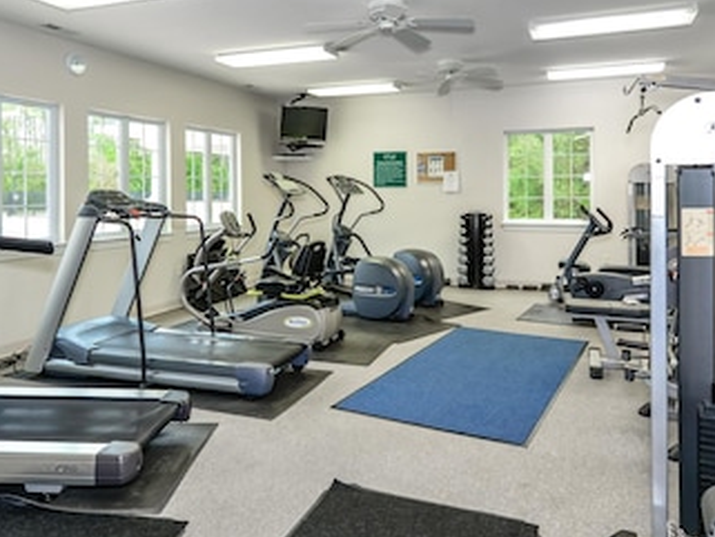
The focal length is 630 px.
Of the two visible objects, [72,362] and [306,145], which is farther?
[306,145]

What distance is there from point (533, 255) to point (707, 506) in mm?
6563

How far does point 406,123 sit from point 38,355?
5.83 m

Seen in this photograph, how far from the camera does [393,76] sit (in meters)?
7.31

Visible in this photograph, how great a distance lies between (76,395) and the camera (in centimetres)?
344

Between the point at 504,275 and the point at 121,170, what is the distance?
5.00 meters

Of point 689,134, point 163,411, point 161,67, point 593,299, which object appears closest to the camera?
point 689,134

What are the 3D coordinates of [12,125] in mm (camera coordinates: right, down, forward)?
(-2862, -1182, 4910)

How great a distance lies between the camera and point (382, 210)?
8806 mm

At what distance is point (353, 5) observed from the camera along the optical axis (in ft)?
14.6

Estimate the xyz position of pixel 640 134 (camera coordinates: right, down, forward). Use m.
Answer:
(3.35, -1.63, 7.72)

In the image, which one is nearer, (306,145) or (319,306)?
(319,306)

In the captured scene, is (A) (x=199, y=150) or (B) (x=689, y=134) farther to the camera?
(A) (x=199, y=150)

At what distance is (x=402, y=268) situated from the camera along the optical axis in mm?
6434

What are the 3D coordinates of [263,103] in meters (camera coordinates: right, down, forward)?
(-1.33, -2.33, 8.60)

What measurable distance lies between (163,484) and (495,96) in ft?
22.1

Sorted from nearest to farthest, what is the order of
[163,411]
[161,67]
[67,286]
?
[163,411] < [67,286] < [161,67]

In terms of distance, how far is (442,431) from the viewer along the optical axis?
3660mm

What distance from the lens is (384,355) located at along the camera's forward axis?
5.25 metres

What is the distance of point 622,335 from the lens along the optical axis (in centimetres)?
616

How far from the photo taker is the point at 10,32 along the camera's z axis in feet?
15.4

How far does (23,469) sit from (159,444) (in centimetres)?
82

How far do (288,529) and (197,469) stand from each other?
0.71 metres
